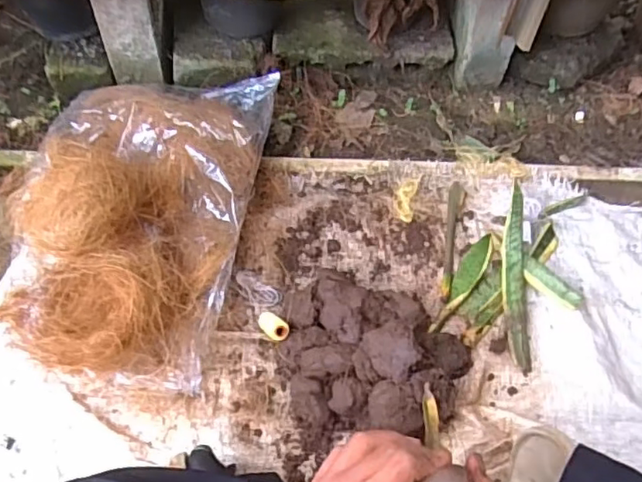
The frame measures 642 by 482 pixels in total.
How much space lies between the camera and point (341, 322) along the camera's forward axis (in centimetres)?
71.0

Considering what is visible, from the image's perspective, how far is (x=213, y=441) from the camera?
2.192 ft

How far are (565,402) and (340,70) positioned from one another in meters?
0.594

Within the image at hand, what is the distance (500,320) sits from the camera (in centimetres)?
77.0

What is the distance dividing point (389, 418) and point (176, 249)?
1.052 feet

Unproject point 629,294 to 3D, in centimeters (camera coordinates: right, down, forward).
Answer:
(41.8, 7.2, 81.0)

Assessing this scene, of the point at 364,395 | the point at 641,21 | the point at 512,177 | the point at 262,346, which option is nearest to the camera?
the point at 364,395

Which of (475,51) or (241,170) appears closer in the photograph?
(241,170)

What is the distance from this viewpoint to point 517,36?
834 millimetres

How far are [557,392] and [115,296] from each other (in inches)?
21.14

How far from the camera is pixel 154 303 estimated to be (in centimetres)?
64.8

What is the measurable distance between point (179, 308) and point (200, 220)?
12.4 cm

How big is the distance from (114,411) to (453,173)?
0.569 m

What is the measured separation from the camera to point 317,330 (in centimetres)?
72.0

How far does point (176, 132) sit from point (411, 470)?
1.778 feet

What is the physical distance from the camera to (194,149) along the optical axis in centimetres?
76.6

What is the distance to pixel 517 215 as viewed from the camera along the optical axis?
2.692ft

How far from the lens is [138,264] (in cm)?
64.6

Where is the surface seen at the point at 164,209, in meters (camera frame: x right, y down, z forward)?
(-0.191, -0.038, 0.711)

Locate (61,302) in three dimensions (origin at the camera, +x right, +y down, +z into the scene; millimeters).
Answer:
(-305, 72, 683)

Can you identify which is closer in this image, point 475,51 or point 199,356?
point 199,356

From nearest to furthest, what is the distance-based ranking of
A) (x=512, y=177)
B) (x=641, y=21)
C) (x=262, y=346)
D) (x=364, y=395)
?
(x=364, y=395) → (x=262, y=346) → (x=512, y=177) → (x=641, y=21)
